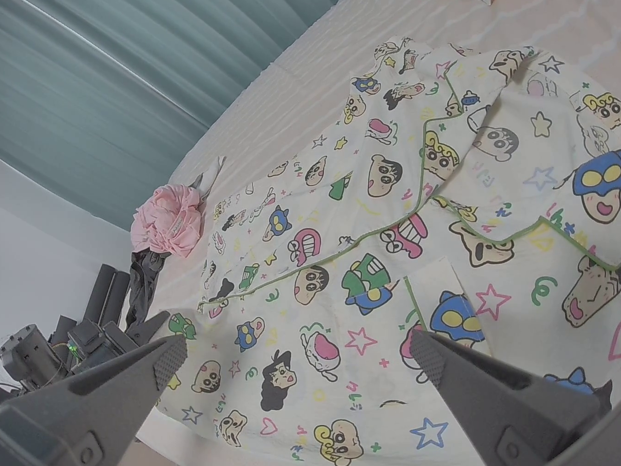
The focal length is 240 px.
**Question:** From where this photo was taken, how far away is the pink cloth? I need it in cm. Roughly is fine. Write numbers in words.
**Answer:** Fifty-nine centimetres

